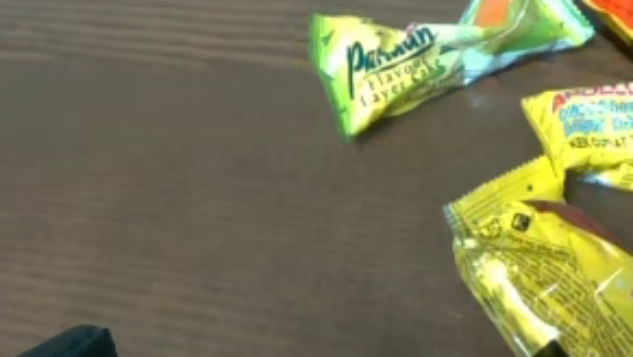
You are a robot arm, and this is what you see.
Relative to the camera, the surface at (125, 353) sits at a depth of 0.263 m.
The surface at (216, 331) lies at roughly 0.261 m from the camera.
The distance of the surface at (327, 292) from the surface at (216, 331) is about 0.040 m.
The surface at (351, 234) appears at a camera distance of 0.274 m.
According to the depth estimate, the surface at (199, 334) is 0.261 m from the camera.
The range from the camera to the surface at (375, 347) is 0.244 m.
